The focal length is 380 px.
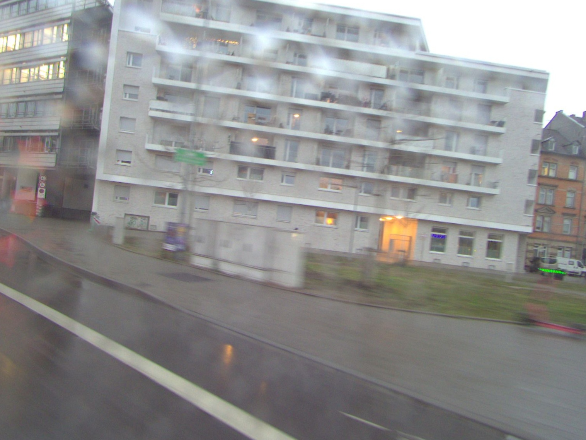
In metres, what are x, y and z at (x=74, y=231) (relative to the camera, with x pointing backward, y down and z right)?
(-21.72, 0.65, -12.55)

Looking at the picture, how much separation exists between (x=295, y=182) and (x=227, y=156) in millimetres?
6442

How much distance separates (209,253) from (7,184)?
38124mm

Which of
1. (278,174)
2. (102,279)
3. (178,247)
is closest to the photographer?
(102,279)

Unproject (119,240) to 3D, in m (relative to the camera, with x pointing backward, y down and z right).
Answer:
(-16.07, 0.83, -7.36)

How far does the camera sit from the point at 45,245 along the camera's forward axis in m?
13.3

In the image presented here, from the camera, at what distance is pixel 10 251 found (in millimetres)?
38355

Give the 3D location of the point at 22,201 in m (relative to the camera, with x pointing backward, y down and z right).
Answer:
(-35.34, -1.62, -25.19)

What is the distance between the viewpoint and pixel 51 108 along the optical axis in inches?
1387

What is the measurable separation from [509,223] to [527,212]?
5263mm

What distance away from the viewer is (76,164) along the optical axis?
1307 inches

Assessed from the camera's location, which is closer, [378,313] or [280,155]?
[378,313]

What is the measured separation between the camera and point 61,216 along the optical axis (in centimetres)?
4118

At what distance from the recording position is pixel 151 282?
8.25 m

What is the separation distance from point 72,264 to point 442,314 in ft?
29.9

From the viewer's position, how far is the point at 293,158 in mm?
34185

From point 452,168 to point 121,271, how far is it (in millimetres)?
33361

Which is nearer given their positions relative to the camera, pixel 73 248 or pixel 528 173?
pixel 73 248

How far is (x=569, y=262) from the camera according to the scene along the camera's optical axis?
48635mm

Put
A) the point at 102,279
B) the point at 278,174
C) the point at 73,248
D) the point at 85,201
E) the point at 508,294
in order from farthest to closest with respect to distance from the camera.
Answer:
the point at 85,201 → the point at 278,174 → the point at 508,294 → the point at 73,248 → the point at 102,279

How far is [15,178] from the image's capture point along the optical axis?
1519 inches

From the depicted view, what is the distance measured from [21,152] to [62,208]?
690 cm

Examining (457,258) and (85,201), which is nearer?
(457,258)
